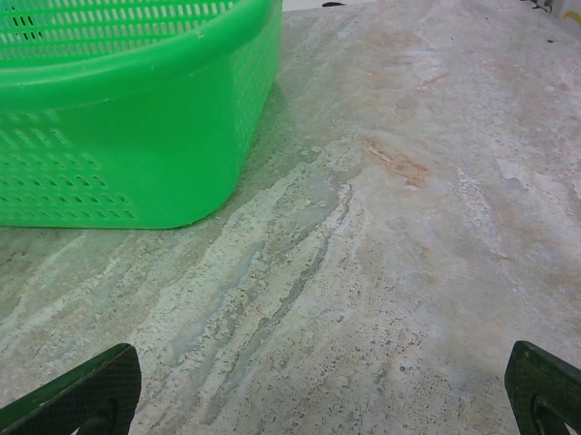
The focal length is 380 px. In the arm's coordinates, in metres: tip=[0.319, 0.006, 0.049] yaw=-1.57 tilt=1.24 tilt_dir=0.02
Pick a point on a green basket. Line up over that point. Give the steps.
Green basket: pixel (145, 137)
Where the gripper would land: (332, 420)
Gap right in the image: about -0.063 m
Gap up in the image: about 0.081 m
Image right, in the arm's axes = (cos(yaw), sin(yaw)) = (cos(-1.57), sin(-1.57)) = (0.001, -1.000)
Image up, in the arm's axes = (-sin(yaw), cos(yaw)) = (1.000, 0.001)
Move = gap right * image right + gap up * image up = -0.063 * (0.001, -1.000) + 0.081 * (1.000, 0.001) = (0.081, 0.063) m
Target = tip + move = (0.319, 0.006) + (0.081, 0.063) = (0.400, 0.069) m
Distance to move = sqrt(0.081^2 + 0.063^2) = 0.103 m
Already lined up (within 0.02 m)? 0.103 >= 0.02, so no
